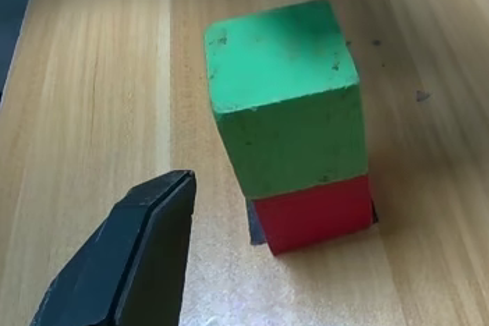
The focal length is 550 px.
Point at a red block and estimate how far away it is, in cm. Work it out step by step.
Location: (298, 218)
Opposite edges: (262, 228), (371, 203)
Size in pixels = sqrt((371 - 262)^2 + (228 - 203)^2) = 112 px
Physical size ≈ 3.9 cm
Depth = focal length * physical size / size in pixels = 550 * 3.9 / 112 = 19.2 cm
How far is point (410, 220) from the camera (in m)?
0.207
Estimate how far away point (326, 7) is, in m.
0.166
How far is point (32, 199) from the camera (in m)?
0.238
